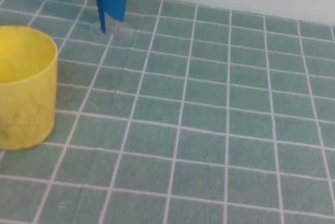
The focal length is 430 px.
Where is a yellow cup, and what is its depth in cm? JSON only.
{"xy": [18, 86], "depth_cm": 32.8}
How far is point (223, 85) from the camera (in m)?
0.508
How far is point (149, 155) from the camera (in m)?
0.408
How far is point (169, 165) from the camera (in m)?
0.404
